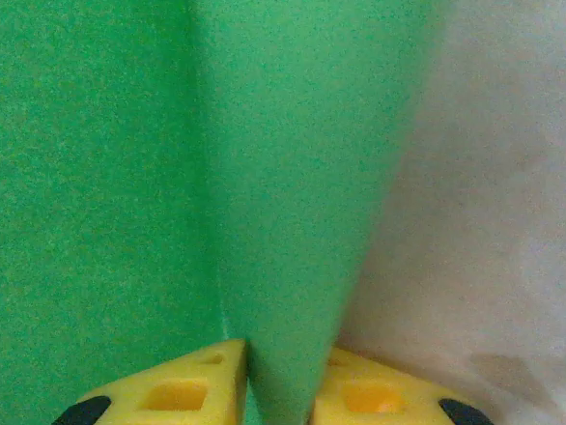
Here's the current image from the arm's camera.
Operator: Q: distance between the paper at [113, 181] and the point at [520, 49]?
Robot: Somewhere around 8.9 cm.
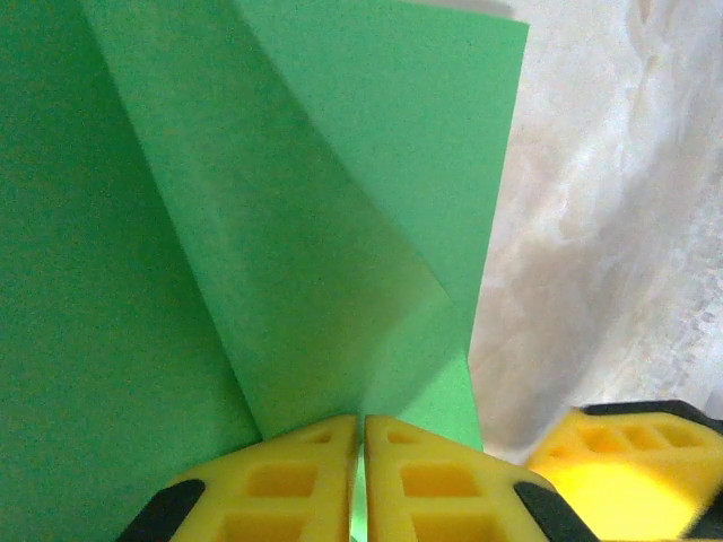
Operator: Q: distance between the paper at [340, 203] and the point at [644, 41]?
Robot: Somewhere around 10.8 cm.
